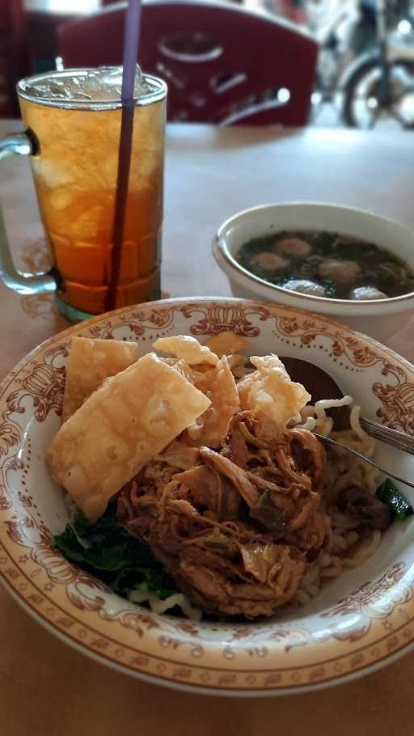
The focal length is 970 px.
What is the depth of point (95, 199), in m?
0.55
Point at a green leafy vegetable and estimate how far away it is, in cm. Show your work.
Position in the image: (113, 555)
Edges: (65, 529), (175, 590)
Apparent size = √((175 − 65)² + (590 − 529)²) = 126 px
True size ≈ 5.7 cm
Depth = focal length × true size / apparent size = 970 × 5.7 / 126 = 43.9 cm
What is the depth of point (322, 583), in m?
0.45
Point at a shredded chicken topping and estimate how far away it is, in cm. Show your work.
Position in the image: (233, 516)
Edges: (133, 534), (320, 493)
Apparent size = √((320 − 133)² + (534 − 493)²) = 191 px
True size ≈ 8.9 cm
Depth = focal length × true size / apparent size = 970 × 8.9 / 191 = 45.2 cm
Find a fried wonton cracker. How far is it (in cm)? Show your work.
Position in the image: (122, 430)
Edges: (64, 485), (179, 374)
Apparent size = √((179 − 64)² + (485 − 374)²) = 160 px
True size ≈ 7.7 cm
Depth = focal length × true size / apparent size = 970 × 7.7 / 160 = 46.7 cm
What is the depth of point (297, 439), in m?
0.48
